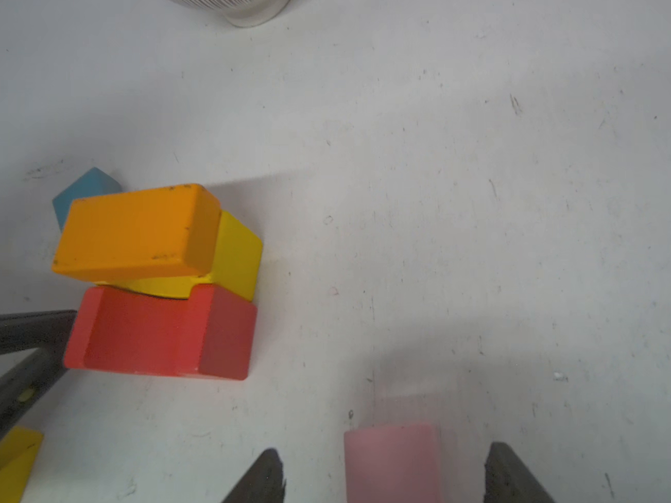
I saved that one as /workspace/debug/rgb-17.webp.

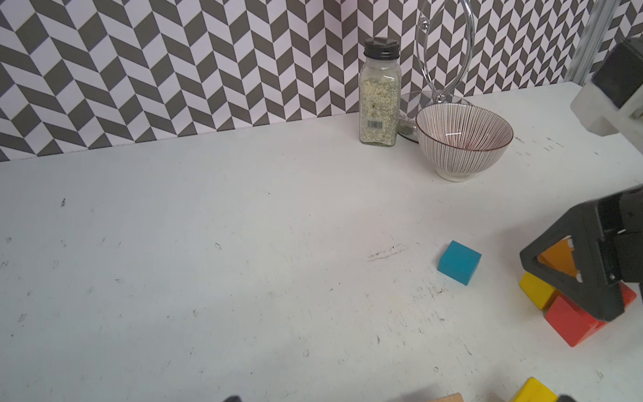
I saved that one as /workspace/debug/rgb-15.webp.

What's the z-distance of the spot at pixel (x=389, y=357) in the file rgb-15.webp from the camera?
20.7 centimetres
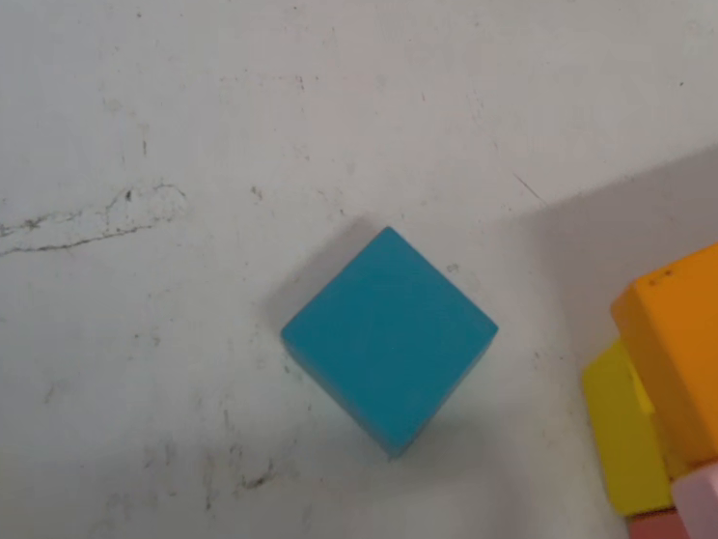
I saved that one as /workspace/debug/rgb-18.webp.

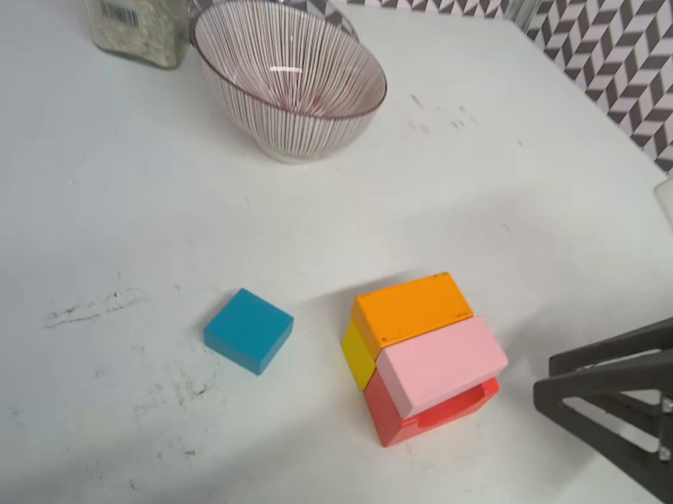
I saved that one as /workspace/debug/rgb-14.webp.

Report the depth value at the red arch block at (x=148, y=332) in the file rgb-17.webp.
14.5 centimetres
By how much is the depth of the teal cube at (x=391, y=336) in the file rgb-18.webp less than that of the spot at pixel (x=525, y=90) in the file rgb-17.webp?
2.5 centimetres
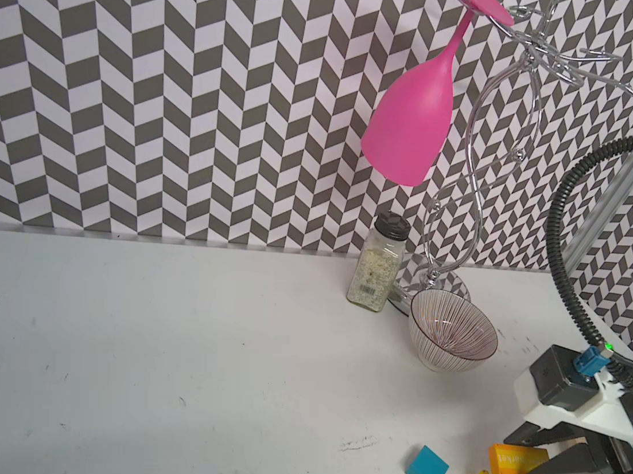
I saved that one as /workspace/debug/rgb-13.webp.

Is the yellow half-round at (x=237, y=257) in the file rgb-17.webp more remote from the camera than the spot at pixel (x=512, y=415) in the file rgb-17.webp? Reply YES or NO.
YES
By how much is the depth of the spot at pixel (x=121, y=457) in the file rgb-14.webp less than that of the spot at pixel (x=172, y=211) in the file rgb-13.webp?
35.2 centimetres
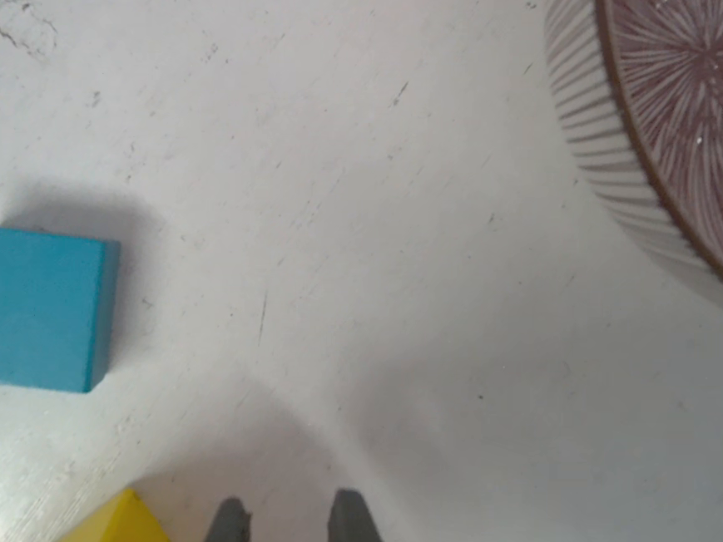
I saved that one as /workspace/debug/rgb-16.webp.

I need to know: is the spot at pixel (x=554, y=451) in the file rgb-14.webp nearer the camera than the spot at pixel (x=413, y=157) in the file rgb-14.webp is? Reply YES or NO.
YES
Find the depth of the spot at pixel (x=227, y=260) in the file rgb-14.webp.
25.0 centimetres
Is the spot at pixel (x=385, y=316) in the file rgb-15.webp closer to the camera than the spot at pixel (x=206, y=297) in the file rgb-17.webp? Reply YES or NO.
NO
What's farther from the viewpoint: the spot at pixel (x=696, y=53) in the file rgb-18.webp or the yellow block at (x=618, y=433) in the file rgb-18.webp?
the spot at pixel (x=696, y=53) in the file rgb-18.webp
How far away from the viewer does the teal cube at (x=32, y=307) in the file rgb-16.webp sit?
10.3 centimetres
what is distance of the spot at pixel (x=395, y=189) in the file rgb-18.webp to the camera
15.2 centimetres
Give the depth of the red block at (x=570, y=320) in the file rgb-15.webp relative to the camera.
19.0 centimetres
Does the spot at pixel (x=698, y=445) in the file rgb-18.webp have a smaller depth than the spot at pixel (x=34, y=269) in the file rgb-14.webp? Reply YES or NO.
YES
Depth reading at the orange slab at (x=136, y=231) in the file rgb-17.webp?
13.3 centimetres
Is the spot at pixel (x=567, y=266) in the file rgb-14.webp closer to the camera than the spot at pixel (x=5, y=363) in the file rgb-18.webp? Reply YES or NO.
NO
